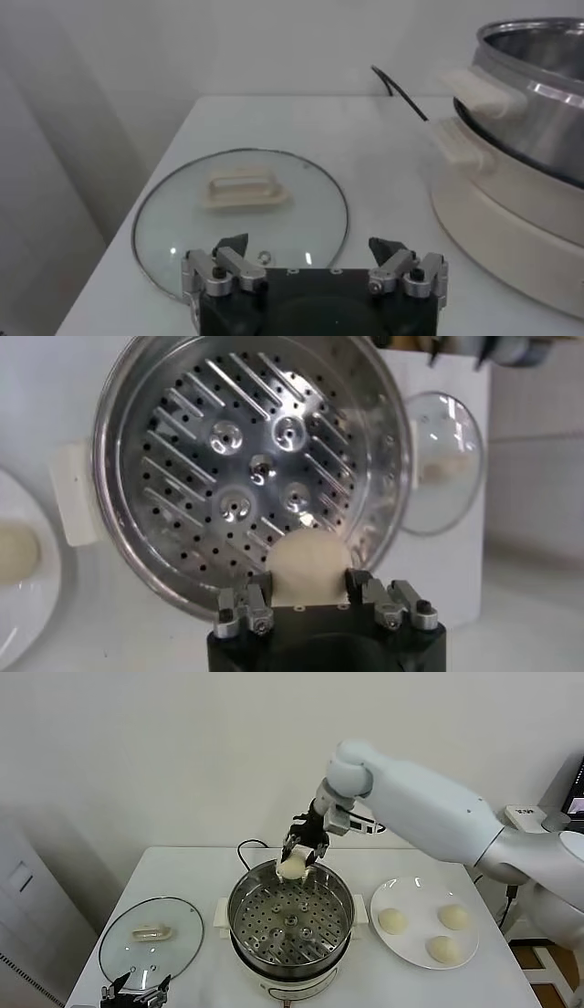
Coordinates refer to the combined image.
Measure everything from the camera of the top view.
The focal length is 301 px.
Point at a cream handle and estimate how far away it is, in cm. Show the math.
Position in the image: (245, 191)
Endpoints: (207, 190), (282, 185)
Apparent span = √((282 - 207)² + (190 - 185)²) = 75 px
Physical span ≈ 9.5 cm
Distance = focal length · physical span / apparent span = 301 · 9.5 / 75 = 38.1 cm
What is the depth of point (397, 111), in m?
0.639
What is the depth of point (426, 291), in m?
0.142
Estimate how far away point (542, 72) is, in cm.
23.3
